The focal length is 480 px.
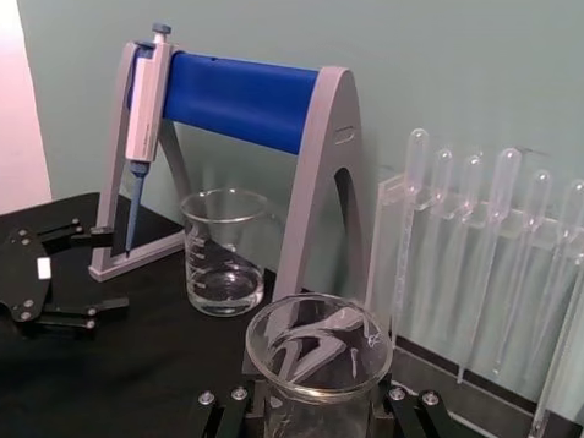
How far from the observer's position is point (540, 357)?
1.336 feet

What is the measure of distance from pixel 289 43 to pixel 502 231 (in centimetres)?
28.9

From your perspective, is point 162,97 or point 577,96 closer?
point 577,96

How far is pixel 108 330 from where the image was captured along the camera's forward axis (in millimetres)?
489

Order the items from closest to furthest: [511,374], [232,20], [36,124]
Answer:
1. [511,374]
2. [232,20]
3. [36,124]

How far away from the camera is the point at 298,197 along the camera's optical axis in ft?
1.253

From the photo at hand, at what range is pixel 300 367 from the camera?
16.7cm

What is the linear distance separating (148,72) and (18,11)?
62.7cm

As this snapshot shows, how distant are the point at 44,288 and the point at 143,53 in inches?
9.52

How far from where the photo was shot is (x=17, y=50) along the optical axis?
3.007 feet

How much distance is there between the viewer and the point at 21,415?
0.389 m

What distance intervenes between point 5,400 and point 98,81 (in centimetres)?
53.7

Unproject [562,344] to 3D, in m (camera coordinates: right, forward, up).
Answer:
(0.208, 0.370, -0.096)

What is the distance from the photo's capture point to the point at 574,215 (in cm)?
31.2

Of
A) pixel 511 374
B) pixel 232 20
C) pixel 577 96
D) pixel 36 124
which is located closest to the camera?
pixel 577 96

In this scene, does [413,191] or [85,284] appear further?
[85,284]

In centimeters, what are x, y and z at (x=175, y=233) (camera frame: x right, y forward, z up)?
(-17.0, 70.8, -2.0)

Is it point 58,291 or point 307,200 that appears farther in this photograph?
point 58,291

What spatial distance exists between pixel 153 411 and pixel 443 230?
29.1cm

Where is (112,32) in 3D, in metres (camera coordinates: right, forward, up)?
(-0.269, 0.709, 0.280)

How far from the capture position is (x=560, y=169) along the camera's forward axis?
1.168 ft

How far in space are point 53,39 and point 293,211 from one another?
70.0 cm

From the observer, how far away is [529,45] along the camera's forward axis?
13.53 inches
